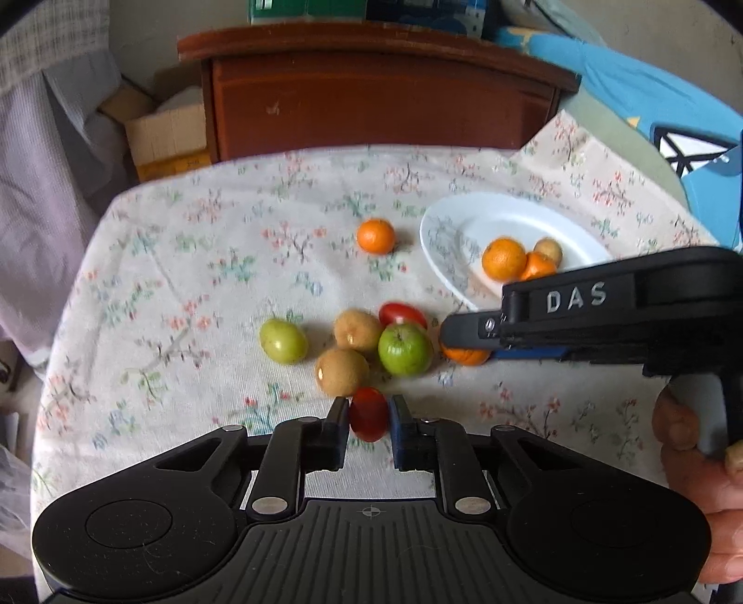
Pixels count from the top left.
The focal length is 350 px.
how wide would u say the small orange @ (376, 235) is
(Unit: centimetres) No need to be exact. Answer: around 3 centimetres
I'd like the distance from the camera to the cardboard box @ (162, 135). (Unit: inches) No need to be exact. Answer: around 15 inches
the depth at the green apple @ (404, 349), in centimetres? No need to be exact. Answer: around 18 centimetres
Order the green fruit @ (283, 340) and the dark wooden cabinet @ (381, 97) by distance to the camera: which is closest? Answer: the green fruit
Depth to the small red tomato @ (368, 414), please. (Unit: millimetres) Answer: around 140 millimetres
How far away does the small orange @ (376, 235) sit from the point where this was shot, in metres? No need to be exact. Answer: around 0.25 metres
